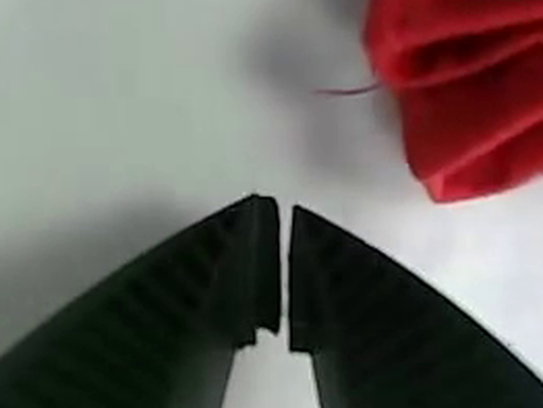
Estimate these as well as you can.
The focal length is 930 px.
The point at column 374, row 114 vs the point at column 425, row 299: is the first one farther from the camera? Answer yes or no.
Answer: yes
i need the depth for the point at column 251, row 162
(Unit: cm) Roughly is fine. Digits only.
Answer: 14
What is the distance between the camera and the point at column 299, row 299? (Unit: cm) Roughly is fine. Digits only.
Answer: 12
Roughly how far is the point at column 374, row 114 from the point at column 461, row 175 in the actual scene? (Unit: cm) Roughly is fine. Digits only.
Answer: 2
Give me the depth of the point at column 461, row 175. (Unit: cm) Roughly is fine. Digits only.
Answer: 12
